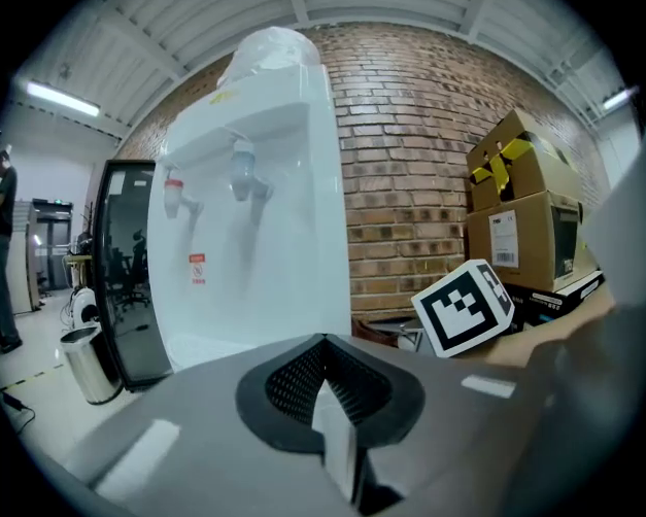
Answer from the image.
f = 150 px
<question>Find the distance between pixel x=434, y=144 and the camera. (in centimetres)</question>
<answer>46.2 centimetres</answer>
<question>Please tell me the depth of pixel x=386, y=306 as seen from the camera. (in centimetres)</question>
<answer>52.6 centimetres</answer>
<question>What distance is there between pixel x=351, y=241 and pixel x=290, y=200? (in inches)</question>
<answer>15.6 inches</answer>
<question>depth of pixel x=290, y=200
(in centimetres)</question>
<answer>16.5 centimetres</answer>
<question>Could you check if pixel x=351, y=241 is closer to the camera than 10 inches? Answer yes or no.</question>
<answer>no</answer>
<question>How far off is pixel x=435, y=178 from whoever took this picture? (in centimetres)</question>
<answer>47.3 centimetres</answer>
